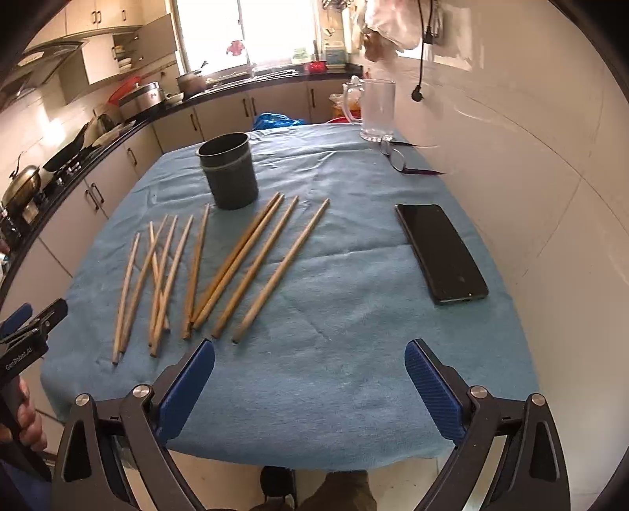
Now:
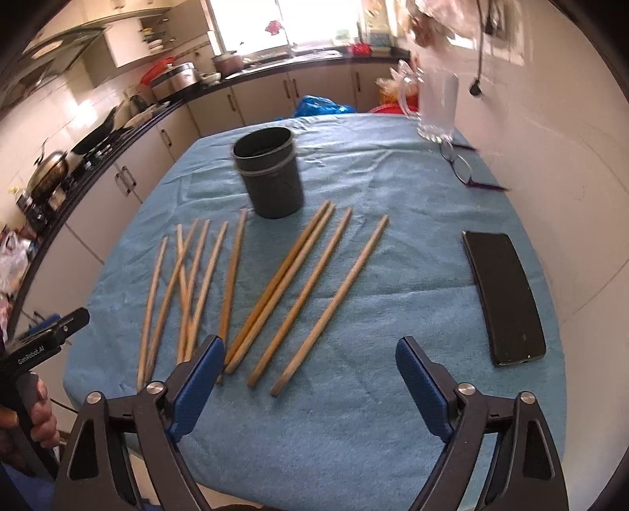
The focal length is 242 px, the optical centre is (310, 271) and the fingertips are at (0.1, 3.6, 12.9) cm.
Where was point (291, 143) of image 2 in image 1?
[246, 144]
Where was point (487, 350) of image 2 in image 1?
[426, 291]
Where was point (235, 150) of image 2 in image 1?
[200, 151]
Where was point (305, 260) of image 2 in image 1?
[259, 237]
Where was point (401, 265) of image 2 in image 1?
[341, 234]
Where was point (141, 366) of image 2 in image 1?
[116, 340]
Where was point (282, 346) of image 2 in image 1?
[240, 303]
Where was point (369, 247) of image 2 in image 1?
[313, 223]
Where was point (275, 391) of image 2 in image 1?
[236, 338]
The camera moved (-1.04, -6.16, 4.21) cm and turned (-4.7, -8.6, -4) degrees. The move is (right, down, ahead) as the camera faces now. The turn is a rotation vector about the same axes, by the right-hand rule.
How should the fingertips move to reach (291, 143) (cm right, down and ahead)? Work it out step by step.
In image 1: (246, 144)
Lens distortion: too large to triangulate
Estimated depth ≈ 24.5 cm
Right of the camera ≈ -2.2 cm
Down from the camera ≈ -14.4 cm
Offset = (right, down, depth) − fingertips = (-2.2, -14.4, 24.5) − (0.1, 3.6, 12.9) = (-2.3, -18.0, 11.6) cm
Between the fingers? no
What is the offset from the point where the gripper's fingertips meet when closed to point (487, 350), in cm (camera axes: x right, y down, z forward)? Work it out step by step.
In image 1: (426, 291)
Lens distortion: too large to triangulate
Estimated depth ≈ 17.5 cm
Right of the camera ≈ 16.8 cm
Down from the camera ≈ 7.4 cm
Offset = (right, down, depth) − fingertips = (16.8, 7.4, 17.5) − (0.1, 3.6, 12.9) = (16.7, 3.8, 4.6) cm
Between the fingers? no
